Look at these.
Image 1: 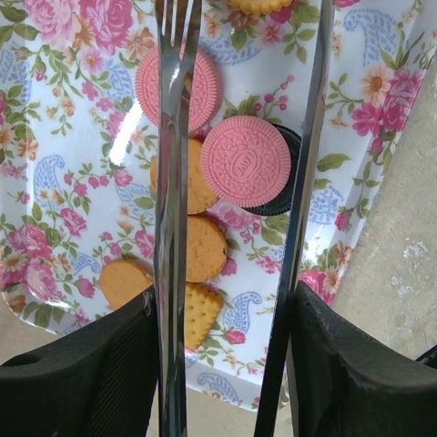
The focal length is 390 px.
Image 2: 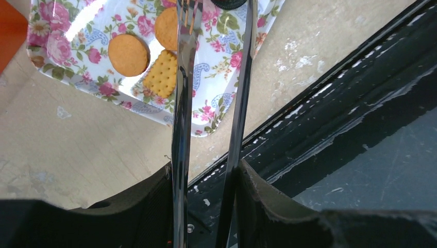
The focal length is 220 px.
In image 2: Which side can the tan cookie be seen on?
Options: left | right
left
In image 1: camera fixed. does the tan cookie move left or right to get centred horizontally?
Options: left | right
right
